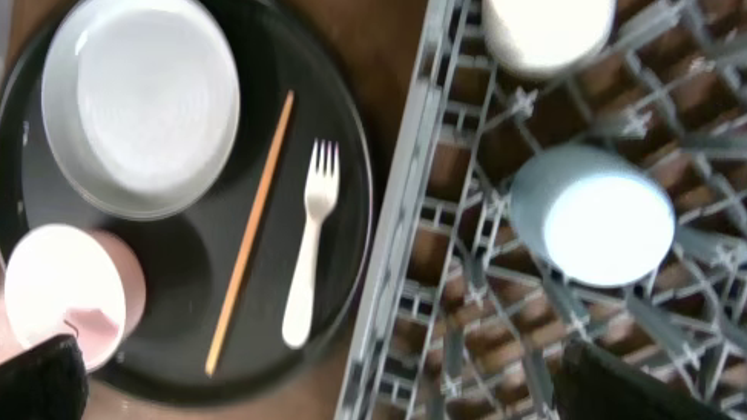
If the right half of the photo were blacked out, could you still see the pale round plate at (141, 77)?
Yes.

With pixel columns counted from the left edge, is the shallow black tray at (186, 246)'s column minus the centre column negative or positive?
Negative.

